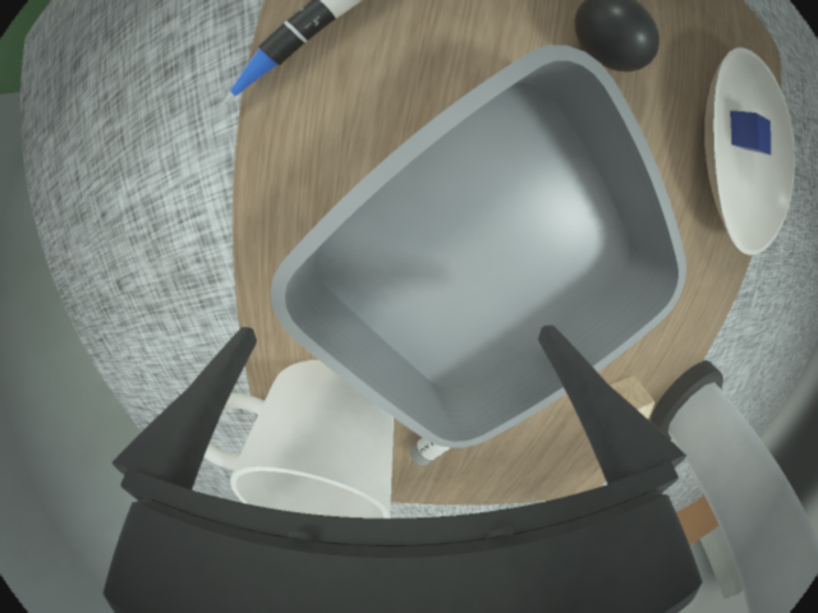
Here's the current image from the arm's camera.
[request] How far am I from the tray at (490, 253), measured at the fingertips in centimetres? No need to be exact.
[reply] 7
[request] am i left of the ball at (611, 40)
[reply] Yes
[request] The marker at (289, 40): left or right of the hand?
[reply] left
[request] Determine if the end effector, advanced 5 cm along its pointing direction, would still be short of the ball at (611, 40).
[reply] No
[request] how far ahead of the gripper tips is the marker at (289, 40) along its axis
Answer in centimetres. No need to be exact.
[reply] 5
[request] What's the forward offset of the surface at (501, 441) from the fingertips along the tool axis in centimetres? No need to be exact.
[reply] 4
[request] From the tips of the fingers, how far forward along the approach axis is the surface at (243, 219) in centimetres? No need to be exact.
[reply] 6
